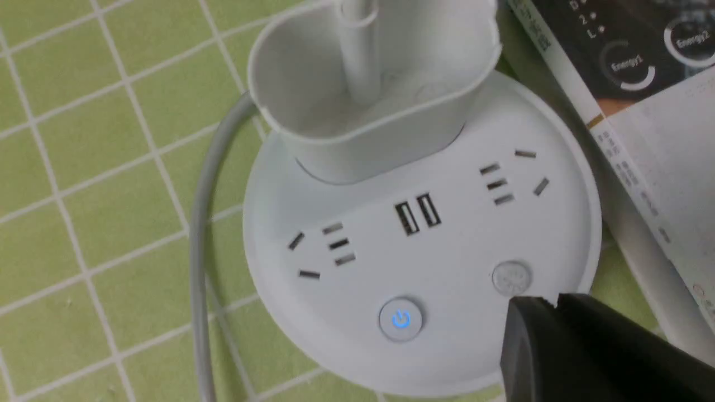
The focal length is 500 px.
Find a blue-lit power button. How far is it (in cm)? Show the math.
Location: (400, 314)
Edge pixels: (385, 304), (415, 335)
Size in pixels = √((415 - 385)² + (335 - 304)²) = 43 px
Real size ≈ 1.5 cm
Depth = focal length · real size / size in pixels = 500 · 1.5 / 43 = 17.4 cm
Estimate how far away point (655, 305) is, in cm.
20.1
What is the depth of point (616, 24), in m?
0.19
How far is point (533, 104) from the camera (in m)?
0.19
